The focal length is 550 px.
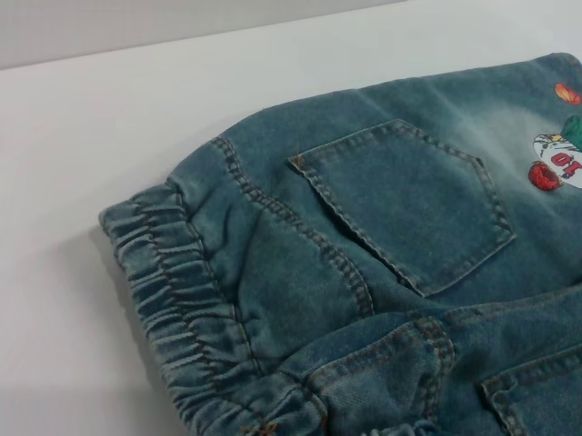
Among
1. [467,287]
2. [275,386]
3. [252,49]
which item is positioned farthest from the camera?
[252,49]

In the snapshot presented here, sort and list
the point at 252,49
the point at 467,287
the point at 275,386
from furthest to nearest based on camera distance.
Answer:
the point at 252,49 → the point at 467,287 → the point at 275,386

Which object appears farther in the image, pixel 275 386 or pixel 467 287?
pixel 467 287

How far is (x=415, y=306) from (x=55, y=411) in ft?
0.647

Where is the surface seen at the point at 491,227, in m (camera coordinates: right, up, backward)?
(0.150, -0.005, -0.407)

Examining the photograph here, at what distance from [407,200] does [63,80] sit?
25.6 centimetres

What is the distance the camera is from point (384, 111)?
0.454m

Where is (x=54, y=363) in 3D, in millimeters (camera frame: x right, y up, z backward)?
(-114, -71, -276)

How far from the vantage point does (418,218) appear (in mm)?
392

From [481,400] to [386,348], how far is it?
66 mm

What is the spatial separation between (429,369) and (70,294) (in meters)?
0.196

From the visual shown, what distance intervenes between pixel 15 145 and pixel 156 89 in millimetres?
108

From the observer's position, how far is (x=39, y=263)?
30.4 cm

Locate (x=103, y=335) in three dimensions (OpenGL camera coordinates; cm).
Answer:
(-9.5, -6.0, -29.1)

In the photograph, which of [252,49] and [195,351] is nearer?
[195,351]

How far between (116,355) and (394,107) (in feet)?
0.973

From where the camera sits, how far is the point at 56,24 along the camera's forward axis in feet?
1.220

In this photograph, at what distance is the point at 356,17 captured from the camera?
542 millimetres

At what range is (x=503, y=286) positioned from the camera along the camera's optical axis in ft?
1.235

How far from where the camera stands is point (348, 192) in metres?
0.387

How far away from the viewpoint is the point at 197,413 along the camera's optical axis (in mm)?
270

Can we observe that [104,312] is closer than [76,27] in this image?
Yes

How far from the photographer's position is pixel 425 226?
389 millimetres
